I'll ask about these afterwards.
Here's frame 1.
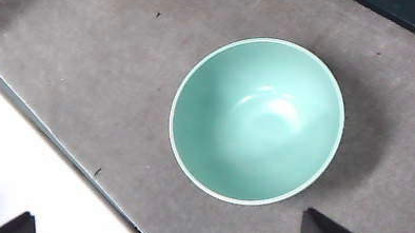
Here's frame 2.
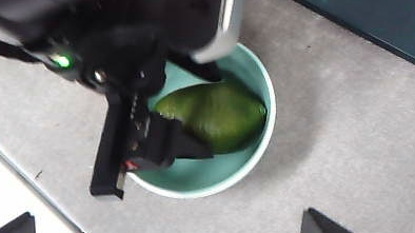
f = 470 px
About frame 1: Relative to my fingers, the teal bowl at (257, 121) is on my right.
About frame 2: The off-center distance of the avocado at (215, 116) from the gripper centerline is 3.2 centimetres right.
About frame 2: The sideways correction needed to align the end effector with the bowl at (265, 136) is 6.3 centimetres right.
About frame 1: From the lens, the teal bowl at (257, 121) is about 37.4 centimetres away.
